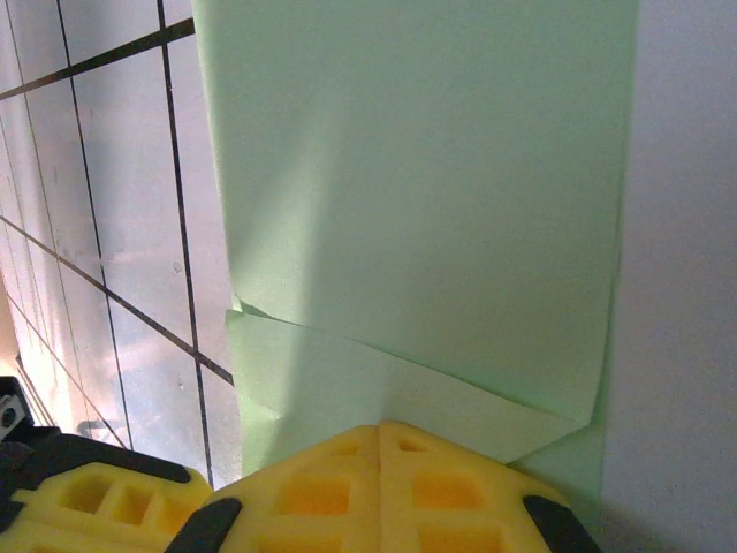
Q: nearer the camera? the spot at pixel column 153, row 438 or the paper near column 426, row 173
A: the paper near column 426, row 173
Q: I want the one farther from the camera, the spot at pixel column 591, row 199 or the spot at pixel column 127, row 260.
A: the spot at pixel column 127, row 260
Q: In this picture, how far from the camera is the spot at pixel column 340, row 45?
A: approximately 8.2 centimeters
